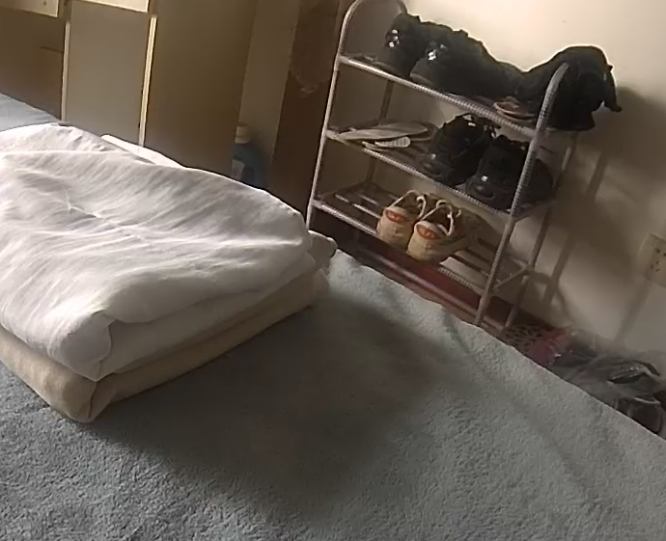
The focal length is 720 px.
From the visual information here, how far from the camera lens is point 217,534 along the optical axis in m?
0.326

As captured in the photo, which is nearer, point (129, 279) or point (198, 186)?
point (129, 279)

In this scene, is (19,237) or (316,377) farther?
(316,377)

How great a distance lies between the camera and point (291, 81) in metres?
1.545

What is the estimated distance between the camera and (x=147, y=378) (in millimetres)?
403

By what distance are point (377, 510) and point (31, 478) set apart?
0.179 metres

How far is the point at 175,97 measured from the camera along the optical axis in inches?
55.92

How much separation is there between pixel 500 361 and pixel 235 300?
8.38 inches

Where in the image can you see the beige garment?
(115, 386)

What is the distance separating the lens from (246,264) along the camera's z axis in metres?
0.430

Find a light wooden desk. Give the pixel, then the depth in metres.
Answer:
(121, 17), 1.335 metres

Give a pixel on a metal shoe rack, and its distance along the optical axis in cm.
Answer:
[439,181], 129.0 cm

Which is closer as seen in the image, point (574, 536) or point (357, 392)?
point (574, 536)

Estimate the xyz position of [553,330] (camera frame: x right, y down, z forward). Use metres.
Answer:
(0.456, 0.114, 1.463)

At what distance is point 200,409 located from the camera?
0.405 m

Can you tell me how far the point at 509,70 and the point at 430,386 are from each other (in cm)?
96.1

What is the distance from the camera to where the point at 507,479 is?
0.401m

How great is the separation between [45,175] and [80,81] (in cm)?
112.2

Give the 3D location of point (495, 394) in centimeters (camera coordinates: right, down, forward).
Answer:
(10.9, 8.1, 47.3)

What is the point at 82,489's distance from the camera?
1.087ft
